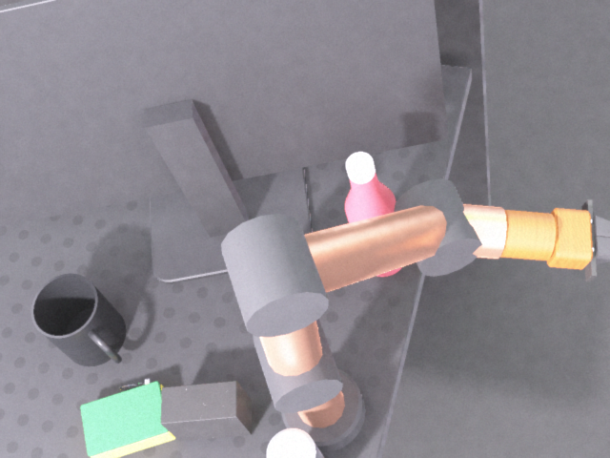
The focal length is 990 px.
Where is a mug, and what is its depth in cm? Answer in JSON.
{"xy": [71, 312], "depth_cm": 131.3}
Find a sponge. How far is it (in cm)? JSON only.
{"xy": [125, 422], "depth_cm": 120.8}
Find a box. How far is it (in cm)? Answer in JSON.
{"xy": [206, 410], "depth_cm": 115.3}
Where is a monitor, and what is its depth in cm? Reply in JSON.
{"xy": [205, 108], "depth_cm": 112.6}
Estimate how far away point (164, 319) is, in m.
1.30
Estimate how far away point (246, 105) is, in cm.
113.0
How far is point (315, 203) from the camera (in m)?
1.34
